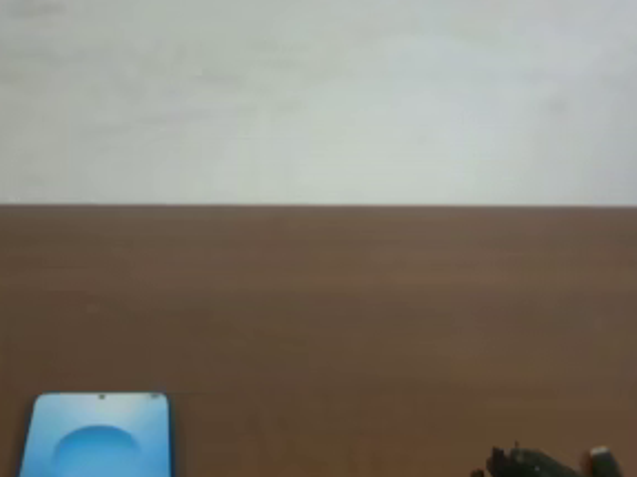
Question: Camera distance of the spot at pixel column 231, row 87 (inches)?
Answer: 23.8 in, roughly.

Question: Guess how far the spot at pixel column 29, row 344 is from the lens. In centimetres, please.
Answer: About 42.3 cm.

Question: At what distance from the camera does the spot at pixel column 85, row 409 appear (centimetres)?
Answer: The spot at pixel column 85, row 409 sits about 36.8 cm away.

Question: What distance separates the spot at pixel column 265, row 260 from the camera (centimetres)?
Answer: Looks like 56.3 cm.

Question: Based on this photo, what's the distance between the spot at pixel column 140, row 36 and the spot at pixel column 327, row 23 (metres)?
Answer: They're about 0.154 m apart.

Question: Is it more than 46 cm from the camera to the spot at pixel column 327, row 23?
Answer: Yes

